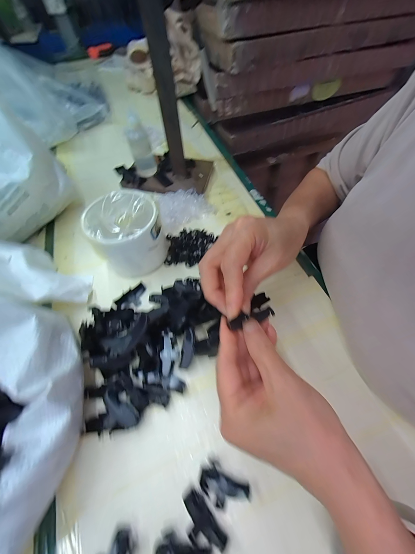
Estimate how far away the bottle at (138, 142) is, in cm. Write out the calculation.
Opposite edges: (130, 114), (149, 177)
Real size ~ 10.6 cm
Size in pixels = sqrt((149 - 130)**2 + (177 - 114)**2) = 66 px
Focal length ~ 210 px
Distance = focal length * real size / size in pixels = 210 * 10.6 / 66 = 33.7 cm
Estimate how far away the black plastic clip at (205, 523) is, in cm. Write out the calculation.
Opposite edges: (187, 492), (222, 552)
Real size ~ 5.3 cm
Size in pixels = sqrt((222 - 187)**2 + (552 - 492)**2) = 69 px
Distance = focal length * real size / size in pixels = 210 * 5.3 / 69 = 16.1 cm
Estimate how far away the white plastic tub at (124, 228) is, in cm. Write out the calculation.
Opposite edges: (124, 189), (124, 277)
Real size ~ 11.1 cm
Size in pixels = 277 - 189 = 88 px
Distance = focal length * real size / size in pixels = 210 * 11.1 / 88 = 26.5 cm
